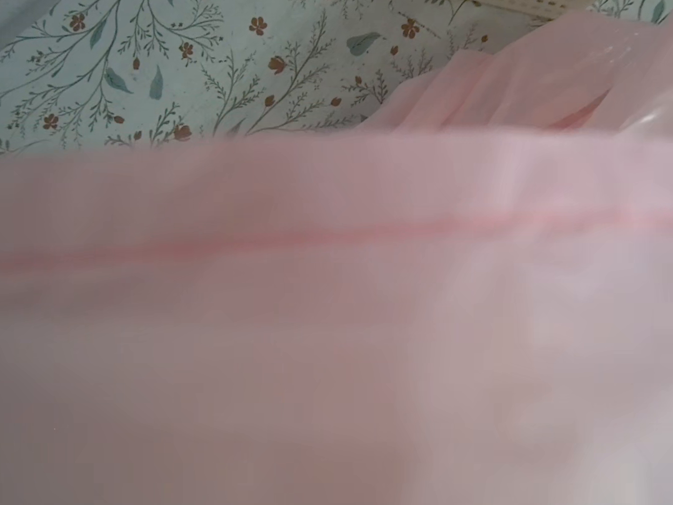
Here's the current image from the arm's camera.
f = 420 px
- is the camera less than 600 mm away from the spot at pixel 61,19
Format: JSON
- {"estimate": true}
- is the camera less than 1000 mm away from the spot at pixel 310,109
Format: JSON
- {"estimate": true}
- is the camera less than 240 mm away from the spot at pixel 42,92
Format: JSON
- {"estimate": false}
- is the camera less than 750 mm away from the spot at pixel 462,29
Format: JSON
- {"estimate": true}
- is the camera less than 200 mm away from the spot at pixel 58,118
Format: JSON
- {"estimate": false}
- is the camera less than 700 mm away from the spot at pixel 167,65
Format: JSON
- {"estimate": true}
